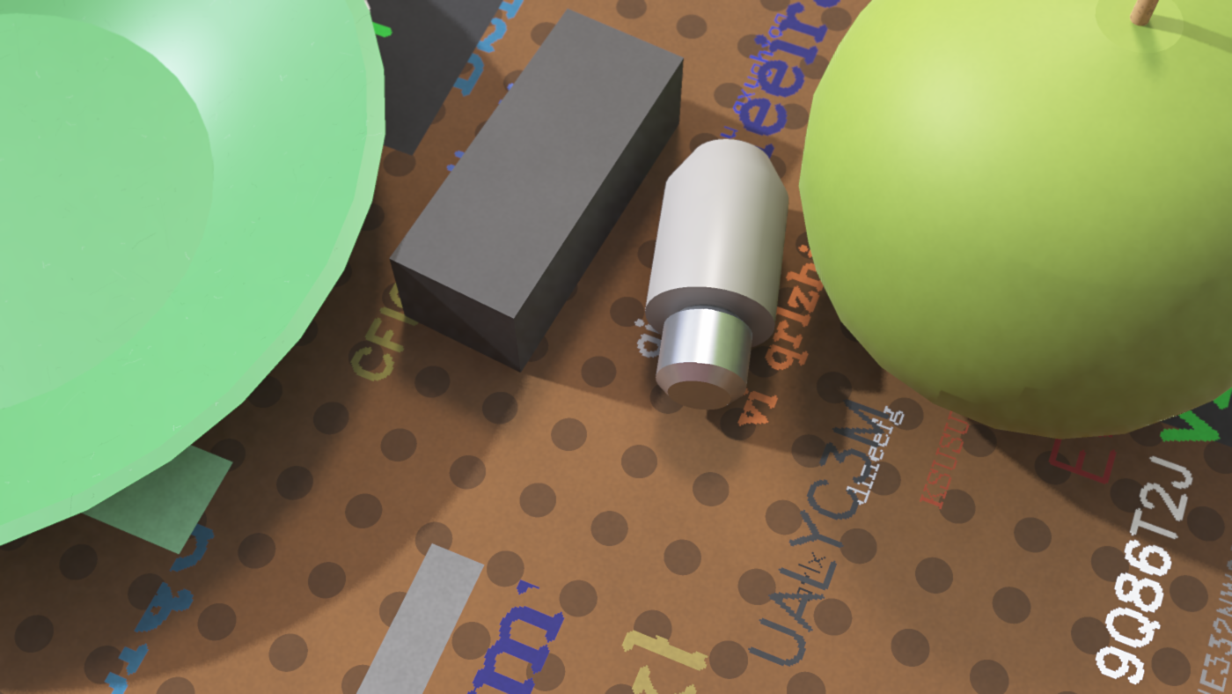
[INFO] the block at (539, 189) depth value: 24.1 centimetres
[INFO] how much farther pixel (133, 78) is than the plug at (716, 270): 4.0 centimetres
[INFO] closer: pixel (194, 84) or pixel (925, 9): Pixel (925, 9)
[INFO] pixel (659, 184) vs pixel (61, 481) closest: Pixel (61, 481)
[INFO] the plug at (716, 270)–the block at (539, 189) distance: 3.4 centimetres
